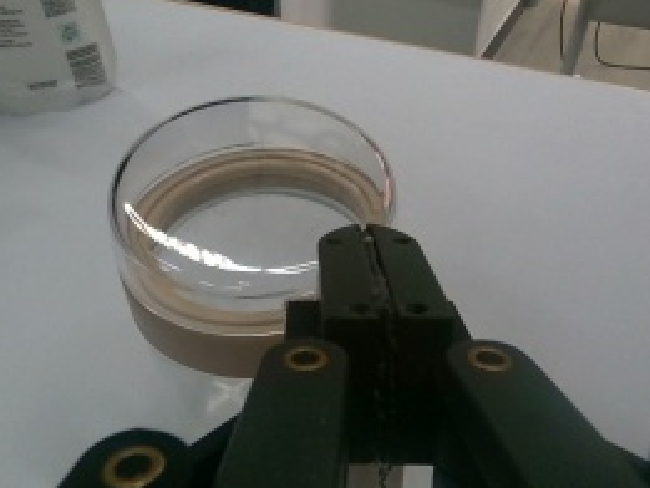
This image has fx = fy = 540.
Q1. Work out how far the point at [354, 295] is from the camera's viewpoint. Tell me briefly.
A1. 3.4 inches.

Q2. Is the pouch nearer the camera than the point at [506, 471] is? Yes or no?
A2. no

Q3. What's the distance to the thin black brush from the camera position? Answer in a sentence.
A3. I don't see a thin black brush.

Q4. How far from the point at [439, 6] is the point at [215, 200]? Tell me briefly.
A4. About 68.6 inches, straight-line.

